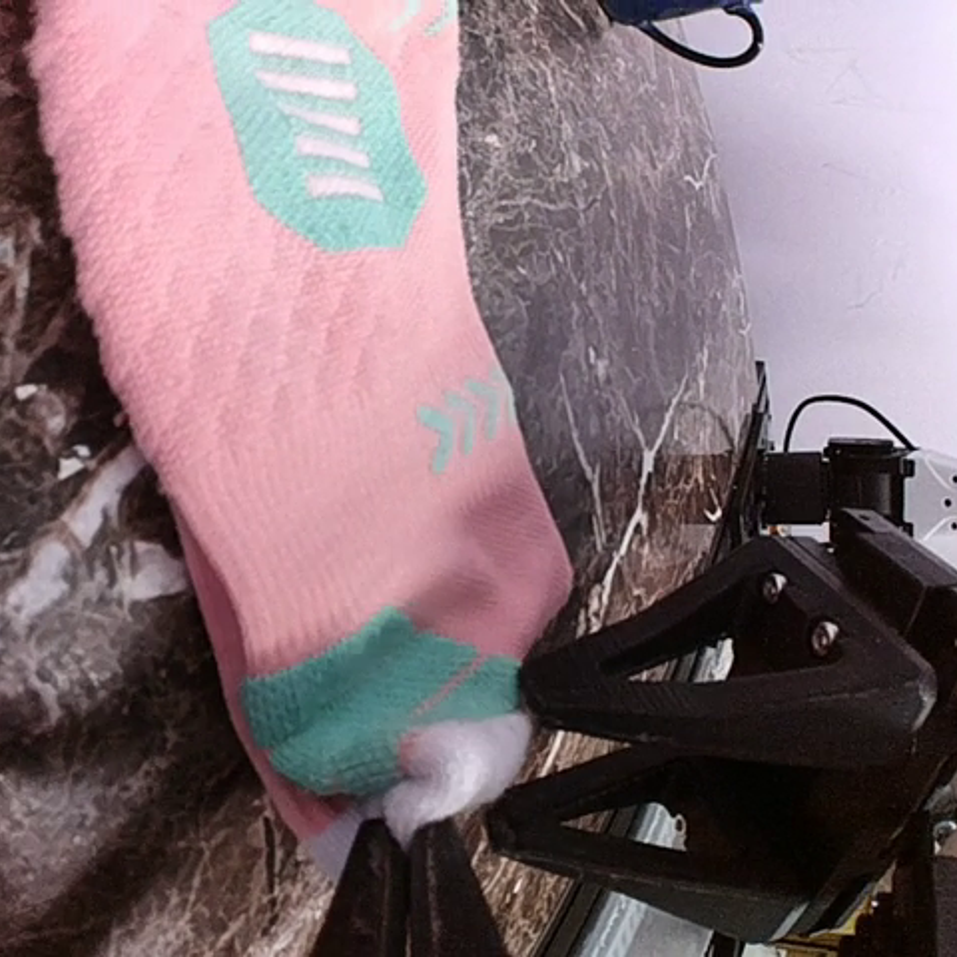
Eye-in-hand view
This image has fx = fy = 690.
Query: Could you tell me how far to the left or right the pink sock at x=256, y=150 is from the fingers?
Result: 2.3 cm to the left, more or less.
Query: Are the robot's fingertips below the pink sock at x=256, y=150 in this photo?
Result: Yes.
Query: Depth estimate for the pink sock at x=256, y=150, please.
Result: Estimated at 9.4 cm.
